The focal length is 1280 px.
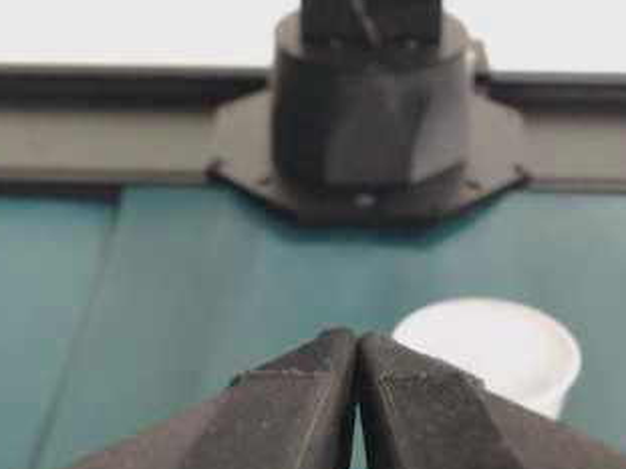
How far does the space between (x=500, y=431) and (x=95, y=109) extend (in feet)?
2.686

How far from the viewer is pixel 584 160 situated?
2.724 ft

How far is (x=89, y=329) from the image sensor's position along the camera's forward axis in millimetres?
642

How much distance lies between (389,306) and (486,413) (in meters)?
0.538

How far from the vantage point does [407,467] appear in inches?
4.29

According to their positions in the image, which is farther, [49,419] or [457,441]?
[49,419]

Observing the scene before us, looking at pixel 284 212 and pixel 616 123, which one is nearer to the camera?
pixel 284 212

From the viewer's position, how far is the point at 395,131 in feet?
2.442

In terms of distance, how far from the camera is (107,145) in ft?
2.800

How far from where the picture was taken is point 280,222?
744 millimetres

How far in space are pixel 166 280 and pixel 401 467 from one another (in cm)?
58.1

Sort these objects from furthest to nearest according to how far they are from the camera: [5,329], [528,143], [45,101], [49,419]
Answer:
[45,101], [528,143], [5,329], [49,419]

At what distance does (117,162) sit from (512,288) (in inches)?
11.19

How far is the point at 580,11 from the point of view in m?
1.107

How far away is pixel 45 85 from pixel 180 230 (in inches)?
9.72

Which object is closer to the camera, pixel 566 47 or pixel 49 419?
pixel 49 419

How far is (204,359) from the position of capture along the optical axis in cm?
61.6

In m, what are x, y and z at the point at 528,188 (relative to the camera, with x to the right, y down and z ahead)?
(0.132, -0.028, 0.781)

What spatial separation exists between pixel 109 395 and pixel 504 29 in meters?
0.637

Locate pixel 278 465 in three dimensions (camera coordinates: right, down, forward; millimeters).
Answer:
(-3, 19, 107)

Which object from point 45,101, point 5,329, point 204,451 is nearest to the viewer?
point 204,451

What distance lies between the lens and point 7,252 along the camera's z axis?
0.729m

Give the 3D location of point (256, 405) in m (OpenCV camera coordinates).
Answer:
(-0.006, 0.017, 0.125)
